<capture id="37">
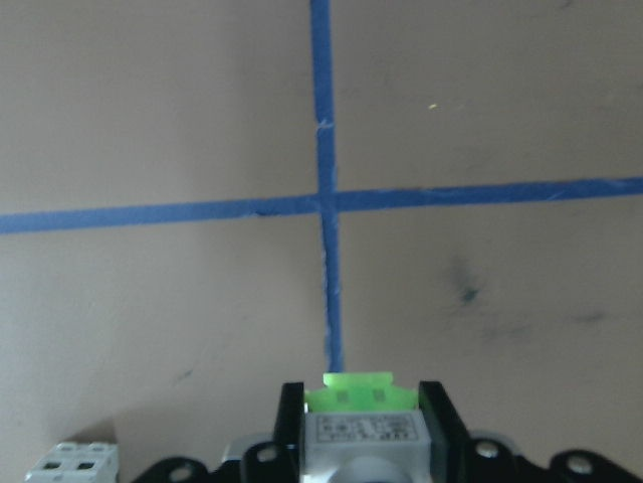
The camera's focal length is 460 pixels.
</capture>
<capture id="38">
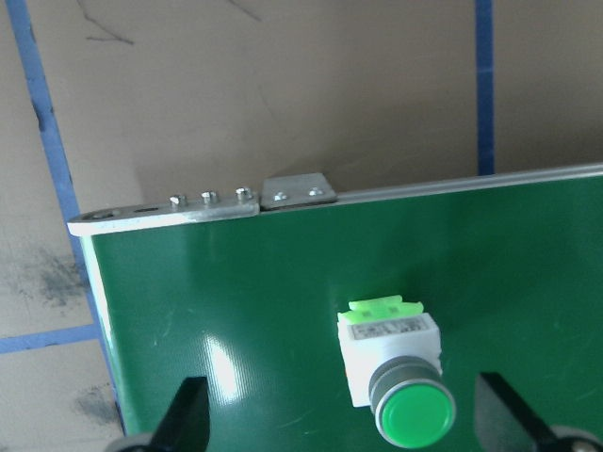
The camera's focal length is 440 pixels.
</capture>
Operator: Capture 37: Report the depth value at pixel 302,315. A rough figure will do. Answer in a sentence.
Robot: The camera sees pixel 302,315 at a depth of 31 centimetres.
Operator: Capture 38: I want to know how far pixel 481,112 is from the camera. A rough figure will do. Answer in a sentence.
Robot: The range from the camera to pixel 481,112 is 29 centimetres.
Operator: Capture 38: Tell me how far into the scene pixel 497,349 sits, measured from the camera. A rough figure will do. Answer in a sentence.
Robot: Pixel 497,349 appears at a camera distance of 25 centimetres.
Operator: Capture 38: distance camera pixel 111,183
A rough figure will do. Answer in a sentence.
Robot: The range from the camera to pixel 111,183 is 29 centimetres.
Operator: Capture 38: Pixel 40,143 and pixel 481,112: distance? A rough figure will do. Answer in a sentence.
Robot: Taking depth into account, pixel 40,143 and pixel 481,112 are 29 centimetres apart.
